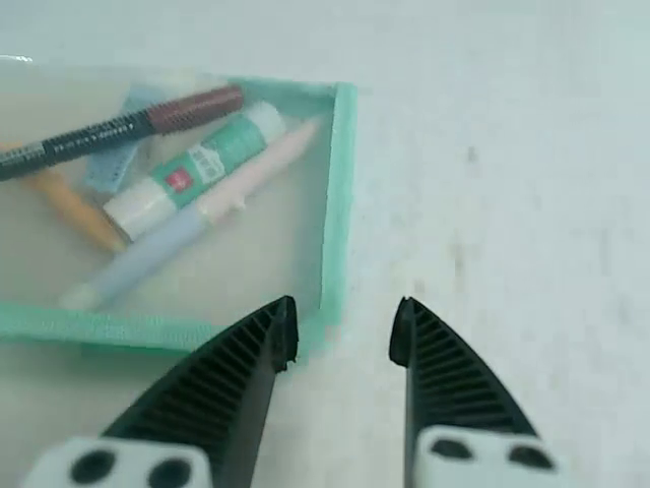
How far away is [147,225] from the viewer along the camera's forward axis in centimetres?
20.8

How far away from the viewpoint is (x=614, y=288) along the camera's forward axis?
0.728 feet

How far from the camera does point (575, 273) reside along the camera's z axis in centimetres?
22.4

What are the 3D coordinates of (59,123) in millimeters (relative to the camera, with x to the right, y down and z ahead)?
(-141, -62, 236)

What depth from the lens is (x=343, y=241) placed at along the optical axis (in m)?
0.217

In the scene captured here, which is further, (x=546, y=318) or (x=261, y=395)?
(x=546, y=318)

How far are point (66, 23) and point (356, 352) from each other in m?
0.257

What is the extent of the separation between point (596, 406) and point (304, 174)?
0.170 m

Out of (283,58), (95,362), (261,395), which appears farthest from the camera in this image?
(283,58)

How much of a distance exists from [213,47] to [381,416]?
22.1cm

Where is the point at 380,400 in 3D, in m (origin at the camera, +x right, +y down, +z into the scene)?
(0.020, 0.066, 0.196)

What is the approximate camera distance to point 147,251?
0.669 ft

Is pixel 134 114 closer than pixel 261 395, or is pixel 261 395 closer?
pixel 261 395

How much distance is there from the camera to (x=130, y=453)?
7.3 centimetres

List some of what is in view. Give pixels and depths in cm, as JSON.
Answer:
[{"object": "yellow pencil", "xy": [71, 208], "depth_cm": 21.2}, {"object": "dark pen", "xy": [123, 122], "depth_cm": 22.4}, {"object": "pale pen-like stick", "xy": [204, 218], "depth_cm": 21.3}]

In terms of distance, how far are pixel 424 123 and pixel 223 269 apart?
13.5 centimetres

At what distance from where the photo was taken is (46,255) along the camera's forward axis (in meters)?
0.208

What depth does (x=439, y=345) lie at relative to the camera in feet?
0.361
